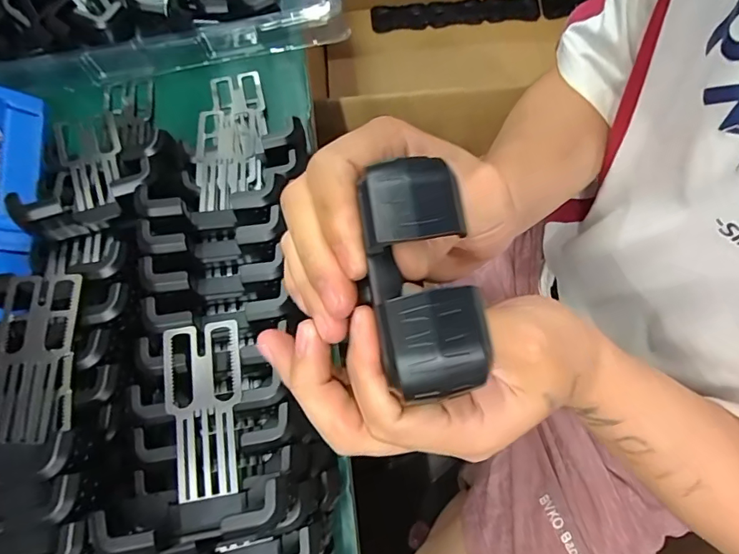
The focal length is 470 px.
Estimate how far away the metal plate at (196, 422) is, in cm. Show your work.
Opposite edges: (206, 324), (214, 497)
True size ~ 10.1 cm
Size in pixels = sqrt((214 - 206)**2 + (497 - 324)**2) = 173 px
Distance from the camera = focal length * true size / size in pixels = 470 * 10.1 / 173 = 27.4 cm
